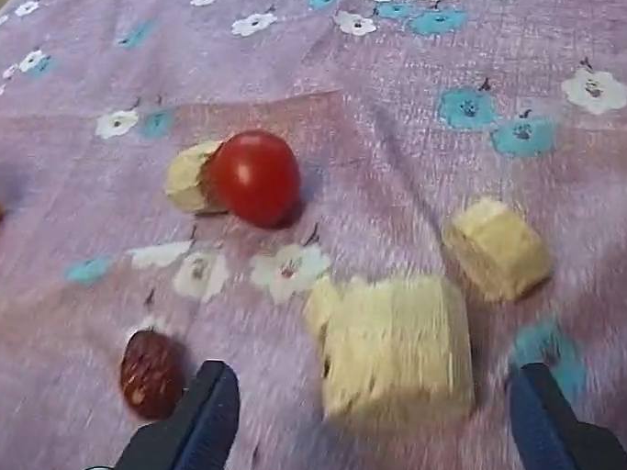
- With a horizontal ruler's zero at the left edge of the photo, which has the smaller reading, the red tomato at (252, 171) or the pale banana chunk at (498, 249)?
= the red tomato
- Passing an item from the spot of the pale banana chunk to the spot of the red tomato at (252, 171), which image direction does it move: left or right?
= left
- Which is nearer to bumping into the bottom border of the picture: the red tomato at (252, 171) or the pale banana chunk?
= the pale banana chunk
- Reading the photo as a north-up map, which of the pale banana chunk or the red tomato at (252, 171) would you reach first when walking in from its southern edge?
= the pale banana chunk
